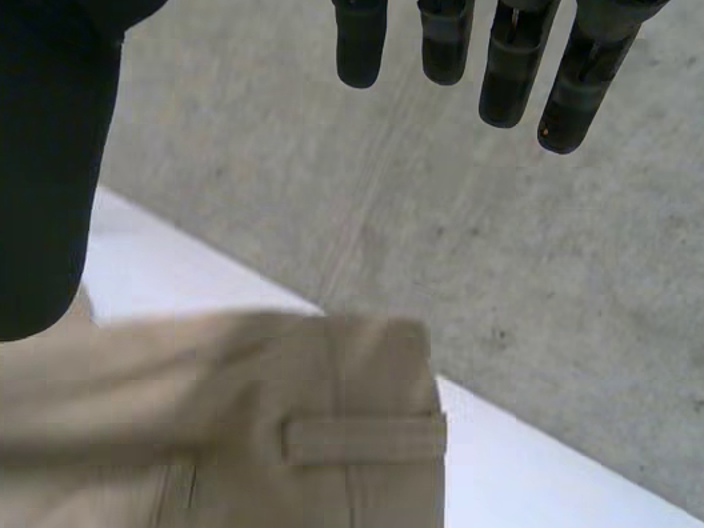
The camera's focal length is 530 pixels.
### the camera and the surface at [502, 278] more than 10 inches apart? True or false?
true

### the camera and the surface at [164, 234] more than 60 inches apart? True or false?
false

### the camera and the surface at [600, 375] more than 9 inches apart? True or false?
true

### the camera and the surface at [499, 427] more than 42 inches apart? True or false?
false

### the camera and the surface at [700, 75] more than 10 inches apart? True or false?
true

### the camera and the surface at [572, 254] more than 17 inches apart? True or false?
true

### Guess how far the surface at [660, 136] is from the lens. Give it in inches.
about 20.5 inches

